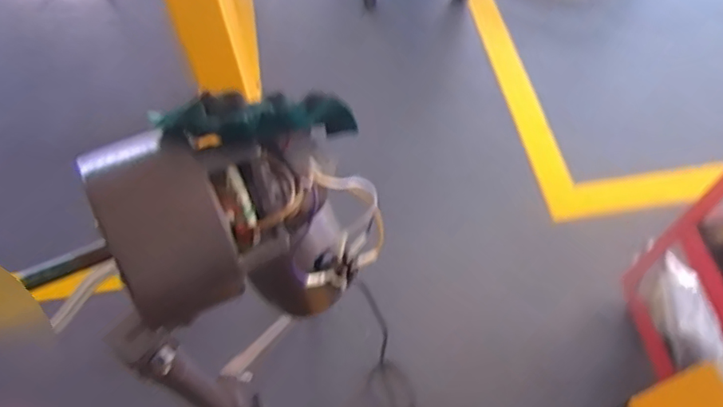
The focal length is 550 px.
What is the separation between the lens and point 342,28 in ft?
7.38

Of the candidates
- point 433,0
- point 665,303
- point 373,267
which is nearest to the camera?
point 665,303

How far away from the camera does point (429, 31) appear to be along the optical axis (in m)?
2.21

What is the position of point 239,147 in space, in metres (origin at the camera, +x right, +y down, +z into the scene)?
(-0.093, -0.043, 0.419)

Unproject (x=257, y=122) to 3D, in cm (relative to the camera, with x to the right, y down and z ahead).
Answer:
(-7.6, -5.9, 40.0)

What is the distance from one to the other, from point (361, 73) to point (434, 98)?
12.92 inches

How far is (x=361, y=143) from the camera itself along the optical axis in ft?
8.38

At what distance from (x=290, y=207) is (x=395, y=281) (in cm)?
219.6

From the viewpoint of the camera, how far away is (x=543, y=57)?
2.49 meters

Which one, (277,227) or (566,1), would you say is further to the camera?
(566,1)

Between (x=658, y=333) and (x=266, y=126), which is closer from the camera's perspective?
(x=266, y=126)

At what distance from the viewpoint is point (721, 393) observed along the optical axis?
67.8 centimetres

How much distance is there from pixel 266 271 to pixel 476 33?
5.545 feet

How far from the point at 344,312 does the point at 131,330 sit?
3.306 feet

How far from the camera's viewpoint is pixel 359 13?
7.290ft

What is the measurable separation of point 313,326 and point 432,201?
3.739ft

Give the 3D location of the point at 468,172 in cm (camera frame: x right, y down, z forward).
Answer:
(45.9, -13.1, 233.8)

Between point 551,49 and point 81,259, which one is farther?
point 551,49

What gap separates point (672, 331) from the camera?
126.5 cm

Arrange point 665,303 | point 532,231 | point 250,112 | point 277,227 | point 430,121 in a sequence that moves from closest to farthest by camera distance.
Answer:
point 250,112 → point 277,227 → point 665,303 → point 532,231 → point 430,121

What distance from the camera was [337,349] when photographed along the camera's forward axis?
143.1cm

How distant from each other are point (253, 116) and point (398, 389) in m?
1.16

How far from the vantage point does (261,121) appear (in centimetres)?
40.2
